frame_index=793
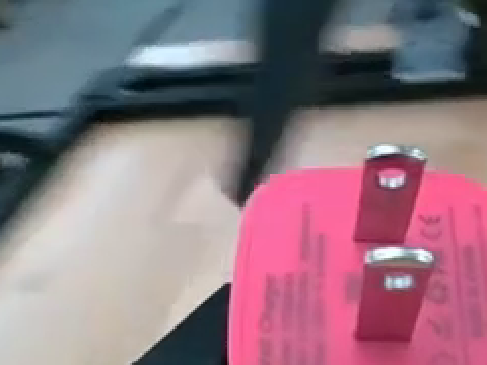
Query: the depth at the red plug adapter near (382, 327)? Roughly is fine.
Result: ~69 mm
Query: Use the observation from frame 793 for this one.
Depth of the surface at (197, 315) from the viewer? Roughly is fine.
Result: ~91 mm
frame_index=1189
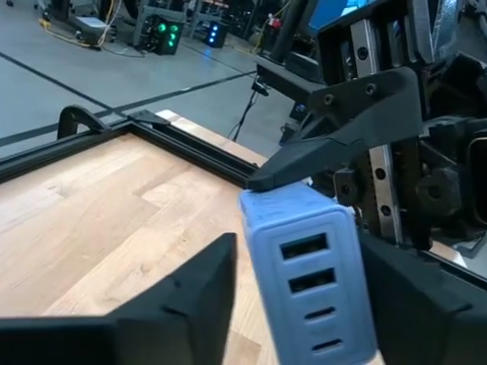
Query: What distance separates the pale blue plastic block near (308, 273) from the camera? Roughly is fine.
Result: ~81 mm
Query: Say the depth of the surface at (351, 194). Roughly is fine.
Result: ~174 mm
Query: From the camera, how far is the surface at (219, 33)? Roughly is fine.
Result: ~5471 mm
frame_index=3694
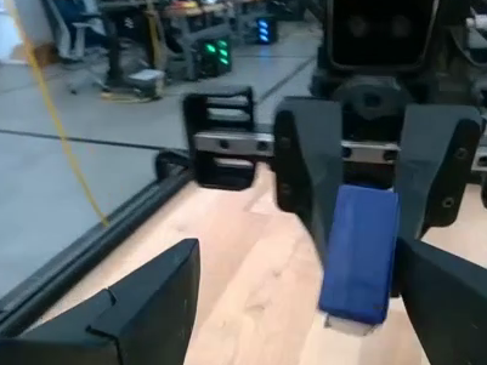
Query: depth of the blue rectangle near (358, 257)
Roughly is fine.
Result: ~98 mm
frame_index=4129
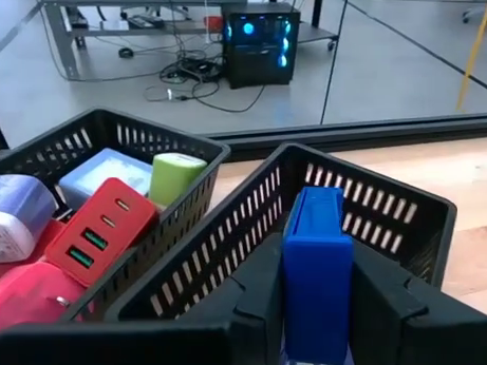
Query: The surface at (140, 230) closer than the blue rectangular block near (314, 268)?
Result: No
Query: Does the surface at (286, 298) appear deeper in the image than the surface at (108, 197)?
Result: No
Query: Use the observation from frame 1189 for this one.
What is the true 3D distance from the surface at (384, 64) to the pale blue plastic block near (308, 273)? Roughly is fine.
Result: ~126 mm
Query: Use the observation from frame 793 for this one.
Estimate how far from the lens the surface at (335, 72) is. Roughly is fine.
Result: ~572 mm
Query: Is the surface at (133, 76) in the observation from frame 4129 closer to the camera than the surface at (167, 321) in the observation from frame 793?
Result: No
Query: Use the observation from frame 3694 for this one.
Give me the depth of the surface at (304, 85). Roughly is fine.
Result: ~4006 mm
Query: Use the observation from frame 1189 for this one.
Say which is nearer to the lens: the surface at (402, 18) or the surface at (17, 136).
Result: The surface at (402, 18)
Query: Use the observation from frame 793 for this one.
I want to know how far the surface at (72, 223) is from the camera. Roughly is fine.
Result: ~481 mm
